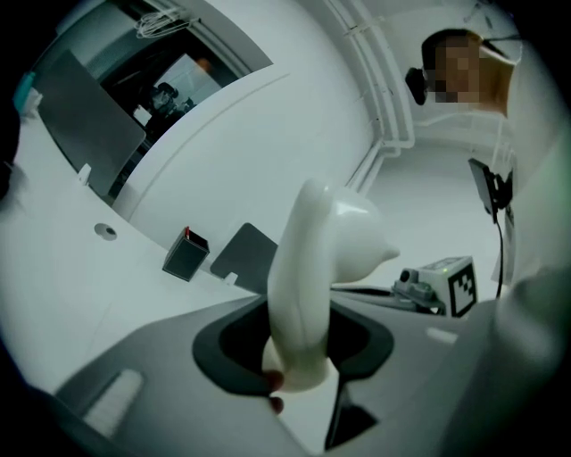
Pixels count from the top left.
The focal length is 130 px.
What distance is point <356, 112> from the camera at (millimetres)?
~1001 mm
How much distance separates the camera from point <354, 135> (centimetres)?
~106.3 cm
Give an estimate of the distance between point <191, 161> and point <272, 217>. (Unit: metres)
~0.523 m
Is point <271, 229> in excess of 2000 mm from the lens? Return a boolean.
False
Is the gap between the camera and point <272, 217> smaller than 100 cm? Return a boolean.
True
